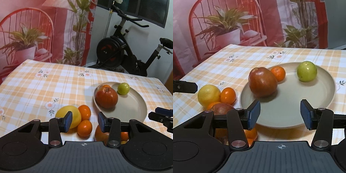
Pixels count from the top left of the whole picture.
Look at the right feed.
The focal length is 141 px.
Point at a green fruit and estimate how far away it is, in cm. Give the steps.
Pixel: (307, 71)
Edge pixels: (296, 71), (317, 71)
Size in pixels = 317 - 296 = 21 px
True size ≈ 4.6 cm
Depth = focal length · true size / size in pixels = 141 · 4.6 / 21 = 30.9 cm
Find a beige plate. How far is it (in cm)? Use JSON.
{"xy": [324, 94], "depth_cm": 27.1}
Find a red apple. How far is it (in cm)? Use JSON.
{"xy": [263, 82], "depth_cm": 27.7}
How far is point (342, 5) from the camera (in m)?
1.30
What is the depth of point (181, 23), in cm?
56.1
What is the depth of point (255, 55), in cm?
51.6
